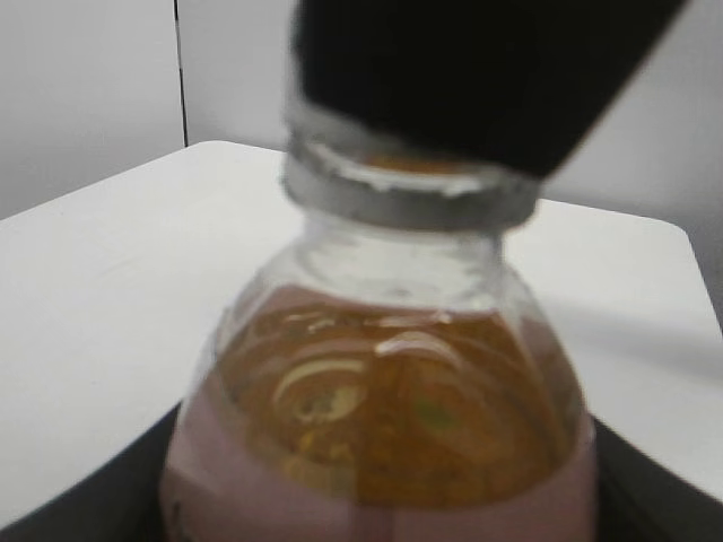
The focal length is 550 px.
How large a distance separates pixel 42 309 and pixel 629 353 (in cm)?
36.0

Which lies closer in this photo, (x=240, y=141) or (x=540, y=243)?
(x=540, y=243)

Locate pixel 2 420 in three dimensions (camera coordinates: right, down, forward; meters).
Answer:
(-0.170, 0.080, 0.266)

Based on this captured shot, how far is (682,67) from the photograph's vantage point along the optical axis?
0.47 meters

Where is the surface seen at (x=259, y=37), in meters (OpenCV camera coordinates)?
(-0.110, -0.231, 0.599)

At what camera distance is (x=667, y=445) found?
0.28m

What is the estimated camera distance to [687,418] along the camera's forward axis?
294 millimetres

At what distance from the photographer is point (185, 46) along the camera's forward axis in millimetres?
635

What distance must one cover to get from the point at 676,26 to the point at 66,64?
0.54 m

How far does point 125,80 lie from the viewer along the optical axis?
0.59m

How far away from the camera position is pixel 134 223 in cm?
45.9

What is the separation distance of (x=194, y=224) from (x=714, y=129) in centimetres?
45.3

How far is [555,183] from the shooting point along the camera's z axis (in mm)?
553

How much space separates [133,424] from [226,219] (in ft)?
0.77

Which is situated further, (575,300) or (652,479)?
(575,300)

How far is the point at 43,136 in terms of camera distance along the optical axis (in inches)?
20.96

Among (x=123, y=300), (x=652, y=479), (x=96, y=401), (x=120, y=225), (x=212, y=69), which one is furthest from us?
(x=212, y=69)
